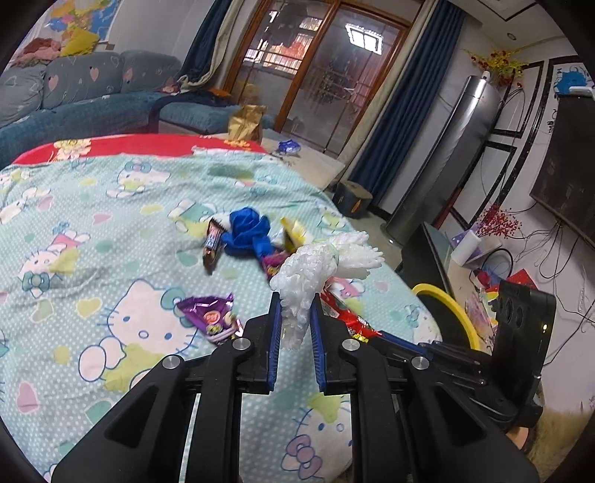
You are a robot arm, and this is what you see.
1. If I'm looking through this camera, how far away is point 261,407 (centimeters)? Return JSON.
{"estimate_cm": 14.7}
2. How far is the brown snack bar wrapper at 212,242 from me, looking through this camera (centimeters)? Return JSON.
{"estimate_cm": 26.0}
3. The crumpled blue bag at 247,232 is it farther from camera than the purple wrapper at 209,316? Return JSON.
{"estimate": true}
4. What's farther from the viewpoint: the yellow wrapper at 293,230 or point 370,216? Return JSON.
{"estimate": "point 370,216"}
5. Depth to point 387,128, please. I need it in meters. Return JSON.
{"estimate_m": 1.767}
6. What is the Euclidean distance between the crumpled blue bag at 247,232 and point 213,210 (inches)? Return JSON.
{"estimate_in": 3.5}
